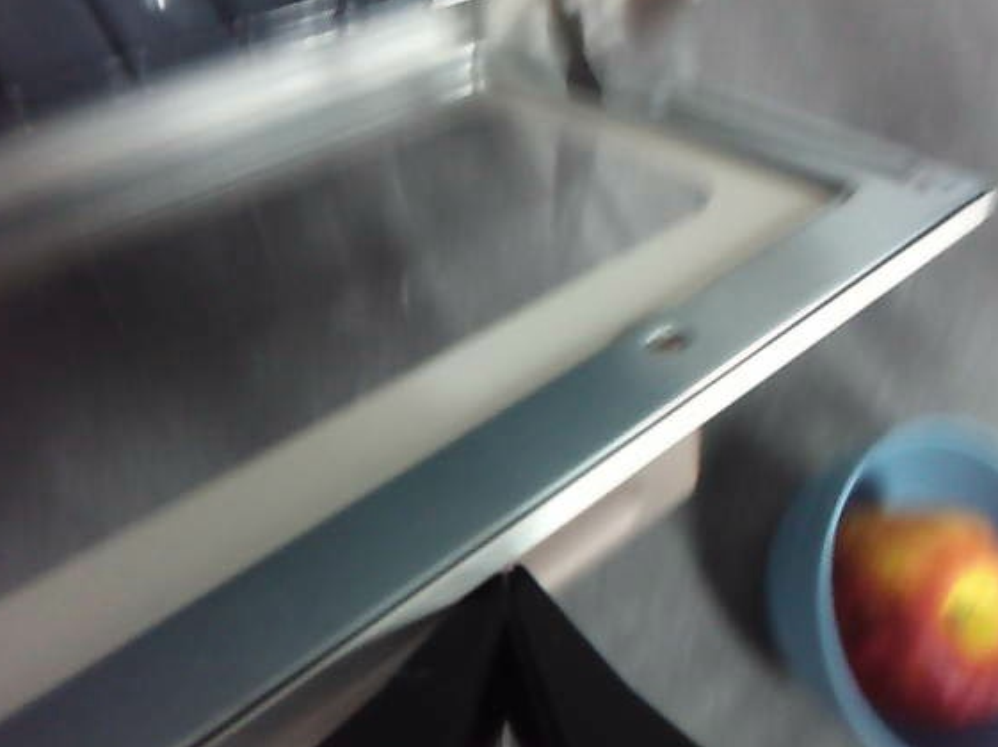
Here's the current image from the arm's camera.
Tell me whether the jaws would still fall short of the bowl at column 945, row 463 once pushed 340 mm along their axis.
No.
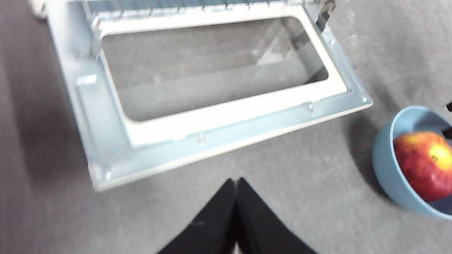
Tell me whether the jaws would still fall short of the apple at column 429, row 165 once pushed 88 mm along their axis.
Yes.
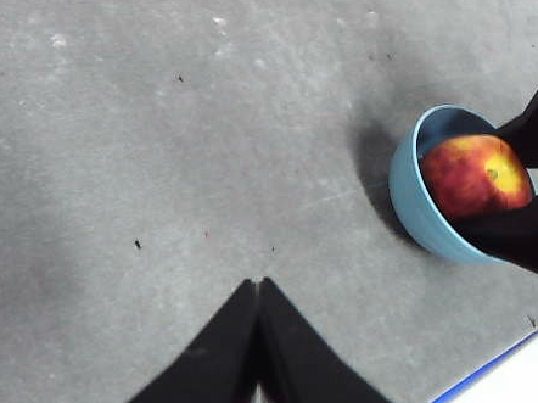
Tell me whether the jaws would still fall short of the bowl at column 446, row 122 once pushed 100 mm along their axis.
Yes.
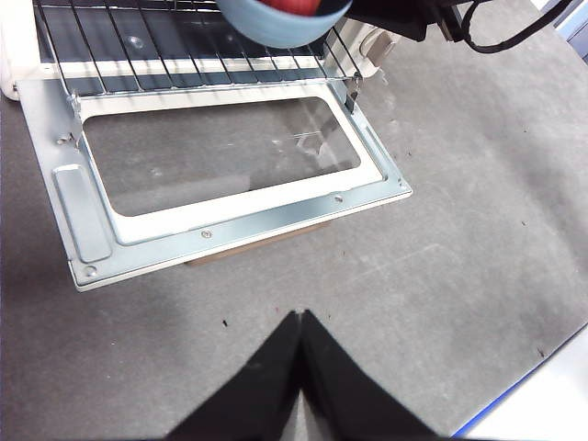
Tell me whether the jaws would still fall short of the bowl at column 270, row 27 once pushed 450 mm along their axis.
No.
